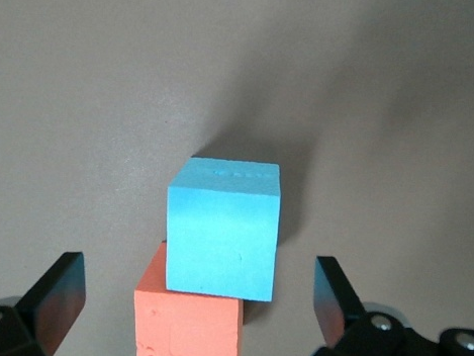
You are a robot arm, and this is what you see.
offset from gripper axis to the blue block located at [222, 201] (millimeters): 9 to the right, 20 up
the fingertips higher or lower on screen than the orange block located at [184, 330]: higher
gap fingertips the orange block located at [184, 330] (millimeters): 79
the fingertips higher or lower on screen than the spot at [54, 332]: higher
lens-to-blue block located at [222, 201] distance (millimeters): 205
